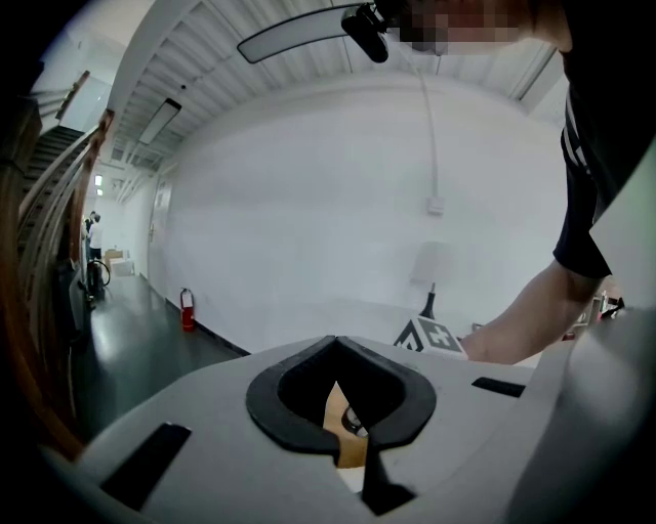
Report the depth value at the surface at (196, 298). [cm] roughly 129.7 cm
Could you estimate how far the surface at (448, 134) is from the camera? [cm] roughly 67.1 cm
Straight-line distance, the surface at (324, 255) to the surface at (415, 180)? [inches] roughly 26.7 in
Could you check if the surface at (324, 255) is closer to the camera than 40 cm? no
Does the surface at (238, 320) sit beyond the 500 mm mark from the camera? yes
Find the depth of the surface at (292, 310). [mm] roughly 972 mm
